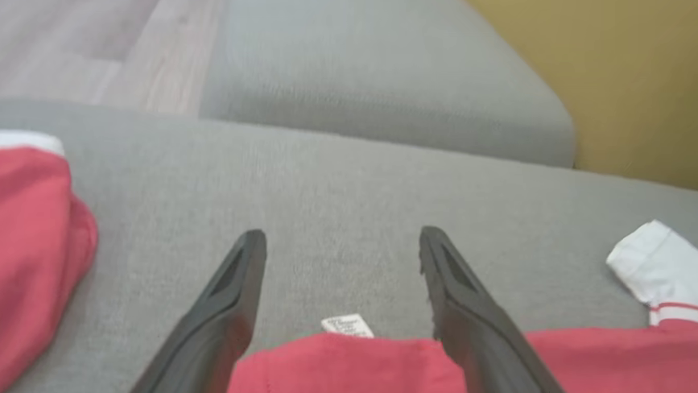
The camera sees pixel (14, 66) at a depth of 92.1cm.
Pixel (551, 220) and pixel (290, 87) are 32.4cm apart.
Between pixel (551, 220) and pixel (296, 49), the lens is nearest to pixel (551, 220).
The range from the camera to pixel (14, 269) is 15.8cm.
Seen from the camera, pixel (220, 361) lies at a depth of 7.2cm.
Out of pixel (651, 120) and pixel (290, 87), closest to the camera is pixel (290, 87).
